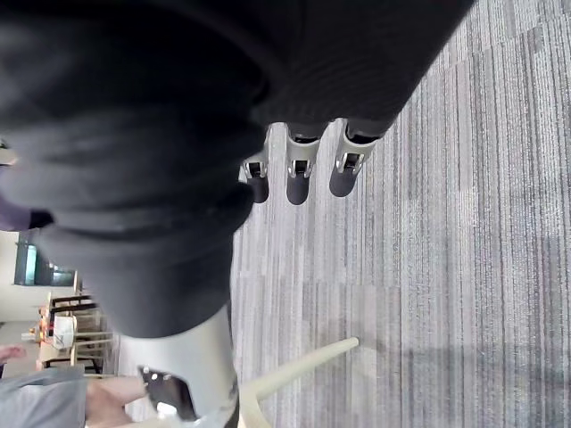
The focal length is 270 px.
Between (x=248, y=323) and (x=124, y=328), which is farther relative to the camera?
(x=248, y=323)

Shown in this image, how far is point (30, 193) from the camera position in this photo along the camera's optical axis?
51 mm

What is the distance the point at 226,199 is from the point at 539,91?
70.7cm

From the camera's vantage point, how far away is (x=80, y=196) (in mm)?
50

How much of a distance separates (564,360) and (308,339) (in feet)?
1.980

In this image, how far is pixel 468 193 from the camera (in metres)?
0.562

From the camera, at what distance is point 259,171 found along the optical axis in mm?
146

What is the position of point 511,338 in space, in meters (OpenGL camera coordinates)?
(0.428, -0.209, -0.488)

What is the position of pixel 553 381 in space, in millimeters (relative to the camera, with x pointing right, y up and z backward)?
(463, -264, -436)

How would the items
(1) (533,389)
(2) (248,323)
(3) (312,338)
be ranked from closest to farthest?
1. (1) (533,389)
2. (3) (312,338)
3. (2) (248,323)

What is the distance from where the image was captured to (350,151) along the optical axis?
0.131m

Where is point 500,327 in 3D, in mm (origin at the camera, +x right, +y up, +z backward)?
(419, -195, -502)

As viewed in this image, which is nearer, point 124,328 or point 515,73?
point 124,328

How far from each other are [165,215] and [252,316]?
116.0 centimetres

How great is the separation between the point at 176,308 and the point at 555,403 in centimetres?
66.9

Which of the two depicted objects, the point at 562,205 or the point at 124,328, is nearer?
the point at 124,328

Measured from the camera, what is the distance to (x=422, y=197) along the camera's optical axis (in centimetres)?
63.1

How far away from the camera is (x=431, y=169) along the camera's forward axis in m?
0.623

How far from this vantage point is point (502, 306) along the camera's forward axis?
1.650ft

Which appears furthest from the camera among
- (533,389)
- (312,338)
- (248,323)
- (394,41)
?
(248,323)

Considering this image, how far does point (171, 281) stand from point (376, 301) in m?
0.721

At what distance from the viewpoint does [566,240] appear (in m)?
0.446

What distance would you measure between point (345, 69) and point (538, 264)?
0.614 metres
